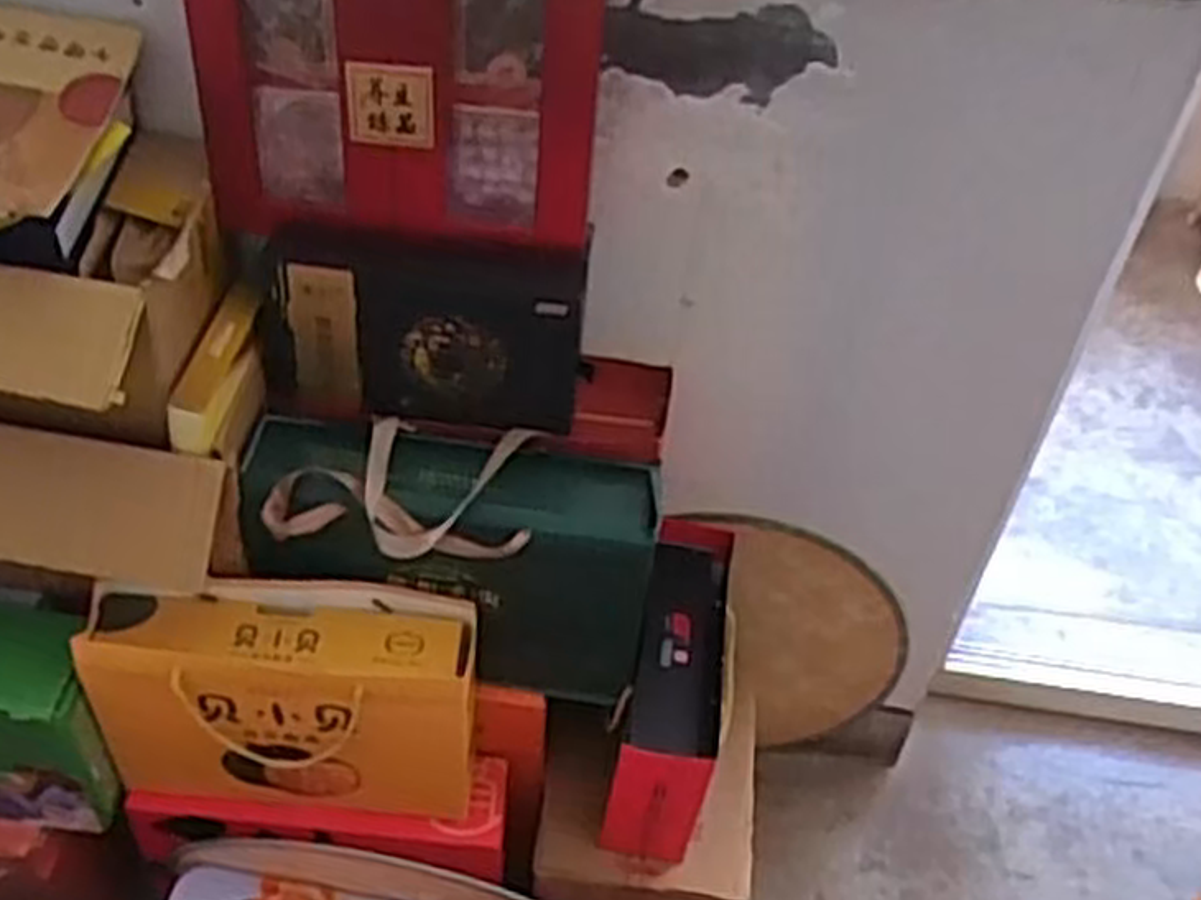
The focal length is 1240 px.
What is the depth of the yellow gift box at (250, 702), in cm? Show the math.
Edges: (74, 674), (474, 705)
Actual size: about 38.2 cm
Size in the image = sqrt((474 - 74)^2 + (705 - 674)^2) = 401 px
Depth = focal length * actual size / size in the image = 1240 * 38.2 / 401 = 118.1 cm
